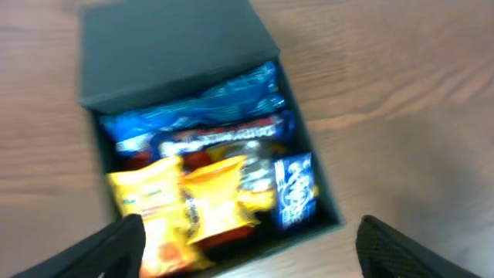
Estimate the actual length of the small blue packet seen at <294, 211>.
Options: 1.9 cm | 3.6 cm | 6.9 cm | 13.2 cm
6.9 cm
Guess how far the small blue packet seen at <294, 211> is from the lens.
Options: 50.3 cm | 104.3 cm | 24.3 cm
24.3 cm
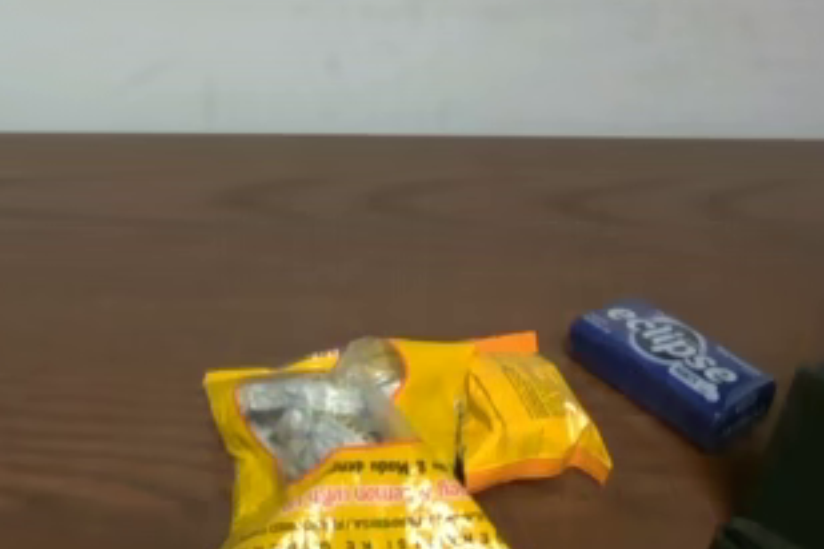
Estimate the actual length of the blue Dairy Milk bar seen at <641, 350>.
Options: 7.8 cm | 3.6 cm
7.8 cm
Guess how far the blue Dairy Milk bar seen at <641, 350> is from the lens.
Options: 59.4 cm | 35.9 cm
35.9 cm
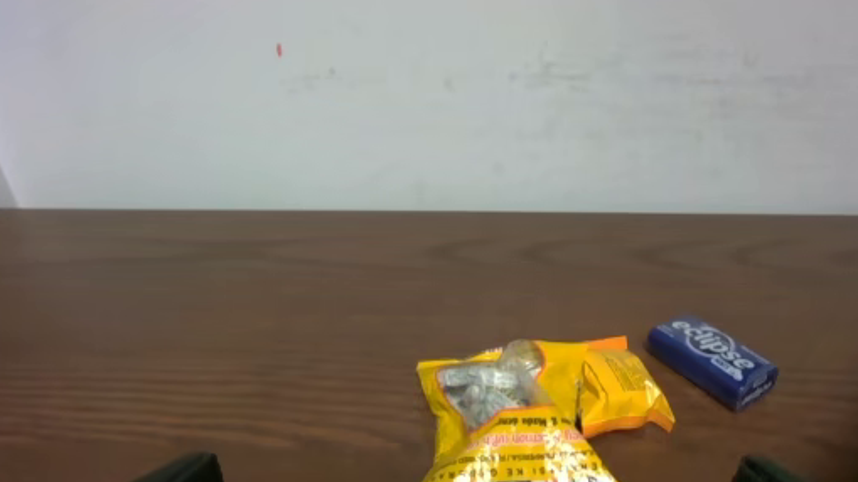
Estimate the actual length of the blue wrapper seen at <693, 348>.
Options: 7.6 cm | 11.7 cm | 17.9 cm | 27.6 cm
7.6 cm
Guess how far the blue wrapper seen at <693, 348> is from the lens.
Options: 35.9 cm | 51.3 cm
35.9 cm
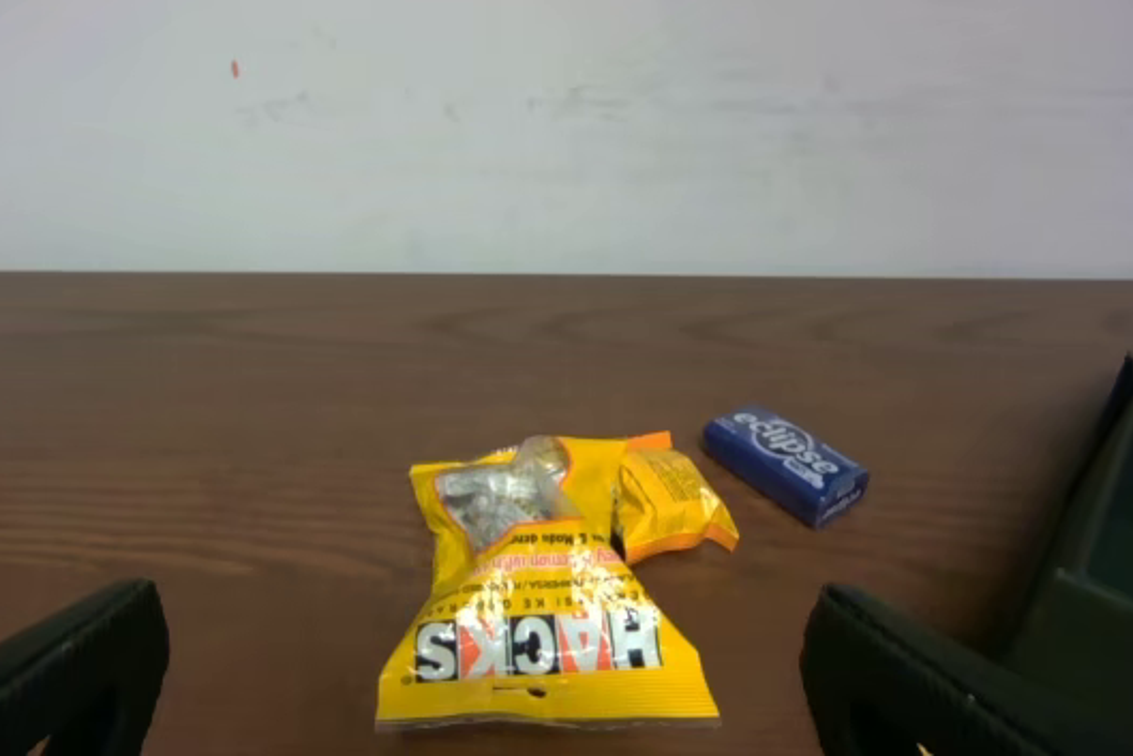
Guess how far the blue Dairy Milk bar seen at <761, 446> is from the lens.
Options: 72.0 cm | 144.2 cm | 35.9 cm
35.9 cm
